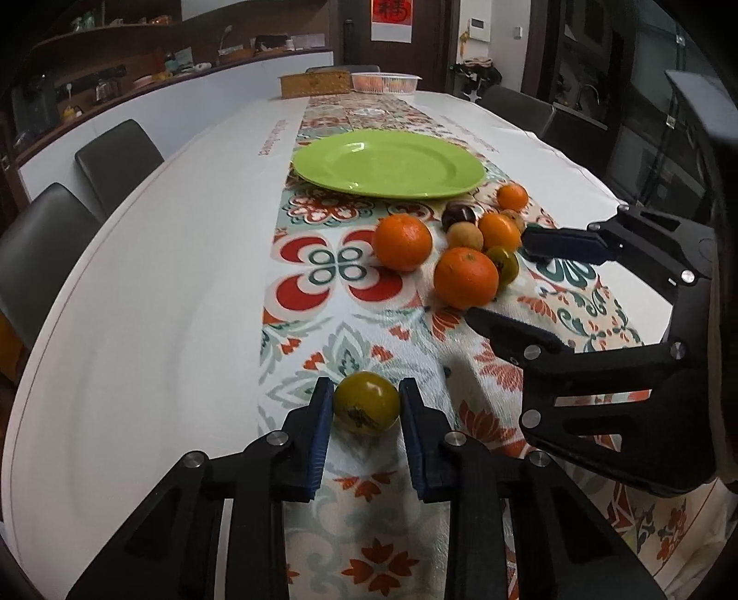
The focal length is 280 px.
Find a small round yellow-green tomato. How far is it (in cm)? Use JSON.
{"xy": [367, 409], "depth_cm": 10.9}
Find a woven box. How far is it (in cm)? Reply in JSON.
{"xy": [315, 84], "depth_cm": 76.9}
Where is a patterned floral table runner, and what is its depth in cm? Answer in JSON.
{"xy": [323, 277], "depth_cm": 19.1}
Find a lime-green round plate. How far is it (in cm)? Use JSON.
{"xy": [388, 164], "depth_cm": 30.6}
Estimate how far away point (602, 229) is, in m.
0.105
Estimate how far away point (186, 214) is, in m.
0.260
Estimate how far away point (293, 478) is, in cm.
6.6
